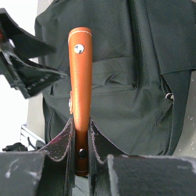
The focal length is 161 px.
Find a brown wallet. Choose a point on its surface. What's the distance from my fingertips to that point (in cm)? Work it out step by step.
Where the fingertips would meet: at (83, 121), depth ≈ 14.9 cm
Brown wallet: at (80, 81), depth ≈ 11.1 cm
Ahead = object depth - fingertip depth = 11.1 - 14.9 = -3.8 cm
Right of the fingertips ≈ -0.1 cm
Down from the fingertips ≈ -3.3 cm
Total distance = √(ahead² + right² + down²) = √((-3.8)² + (-0.1)² + (-3.3)²) = 5.0 cm
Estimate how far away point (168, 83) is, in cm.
20.1
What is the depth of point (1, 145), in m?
0.766
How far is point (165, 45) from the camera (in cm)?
20.9
